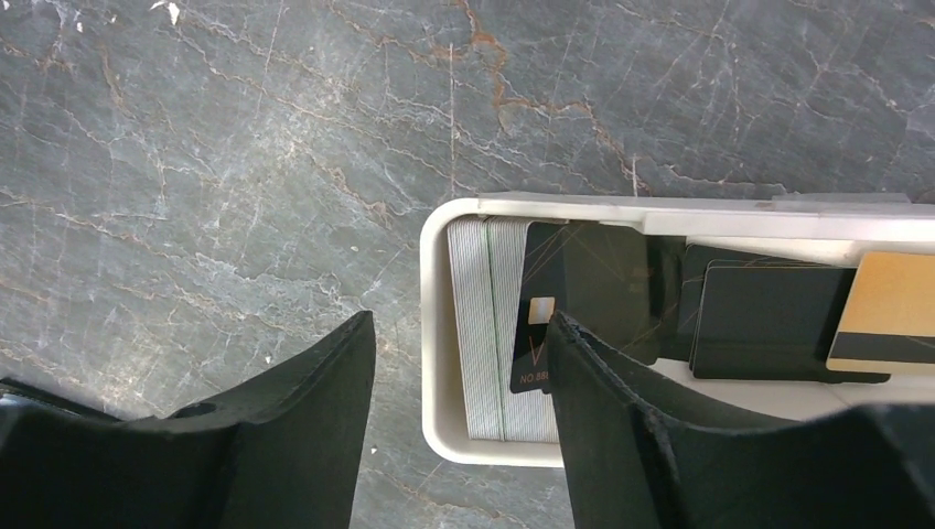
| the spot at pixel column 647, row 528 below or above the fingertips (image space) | below |
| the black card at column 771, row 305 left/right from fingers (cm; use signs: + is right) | 13.2 |
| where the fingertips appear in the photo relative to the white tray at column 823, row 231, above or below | below |
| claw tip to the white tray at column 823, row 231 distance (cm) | 11.4 |
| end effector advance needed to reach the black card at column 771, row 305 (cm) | 3.3 |
